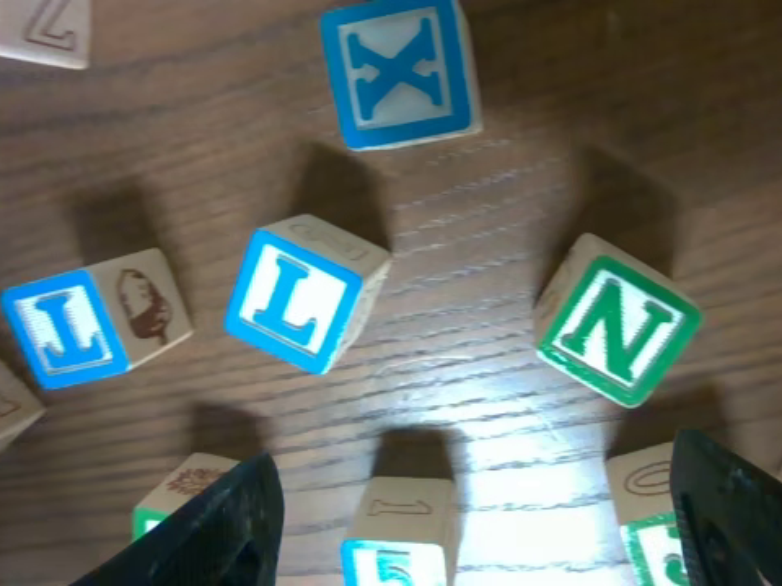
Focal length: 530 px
gripper advance needed to reach the blue-topped cube located at (x=396, y=43)	2.1 in
the blue-topped cube located at (x=396, y=43) above/below tool axis (wrist cam)	up: 2.9 in
the blue-topped cube located at (x=396, y=43) offset left or right of the gripper	left: 0.5 in
